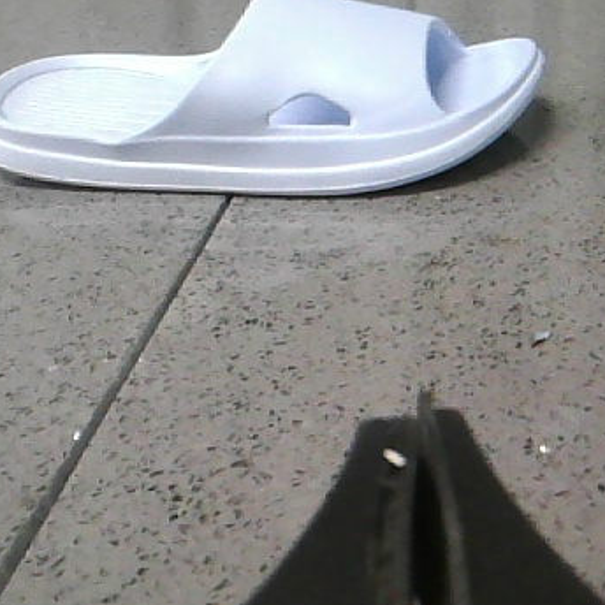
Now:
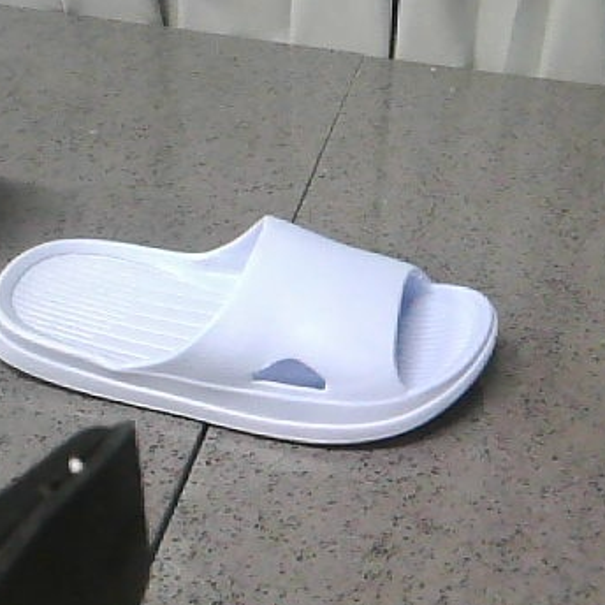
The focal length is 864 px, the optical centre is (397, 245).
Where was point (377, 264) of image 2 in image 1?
[393, 15]
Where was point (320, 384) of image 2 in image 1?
[346, 119]
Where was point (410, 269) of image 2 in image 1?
[432, 21]
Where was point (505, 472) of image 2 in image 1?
[579, 192]
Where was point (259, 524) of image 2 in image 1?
[295, 259]
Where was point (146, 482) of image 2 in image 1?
[166, 242]
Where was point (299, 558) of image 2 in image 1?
[345, 278]
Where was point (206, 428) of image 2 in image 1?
[230, 197]
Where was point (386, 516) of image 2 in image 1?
[442, 238]
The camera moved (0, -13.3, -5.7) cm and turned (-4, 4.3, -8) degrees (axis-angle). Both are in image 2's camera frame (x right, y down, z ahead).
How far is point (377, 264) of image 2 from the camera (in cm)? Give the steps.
Same point in image 1: (393, 15)
Lens distortion: small
Corrected for the turn = (393, 15) rotated by (4, -4.3, 8) degrees = (365, -54)
Parallax in y = -54 - 264 = -318 px
Pixels from centre = -54 - 245 = -299 px
Depth = (focal length * move down - pixels from centre * move ahead) / parallax = (864 * (-13.3) - (-299) * (-5.7)) / (-318) = (-11491.2 - 1704.3) / (-318) = -13195.5 / (-318) = 41.5 cm
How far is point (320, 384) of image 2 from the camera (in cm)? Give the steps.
Same point in image 1: (346, 119)
Lens distortion: small
Corrected for the turn = (346, 119) rotated by (4, -4.3, 8) degrees = (302, 45)
Parallax in y = 45 - 384 = -339 px
Pixels from centre = 45 - 245 = -200 px
Depth = (focal length * move down - pixels from centre * move ahead) / parallax = (864 * (-13.3) - (-200) * (-5.7)) / (-339) = (-11491.2 - 1140) / (-339) = -12631.2 / (-339) = 37.3 cm
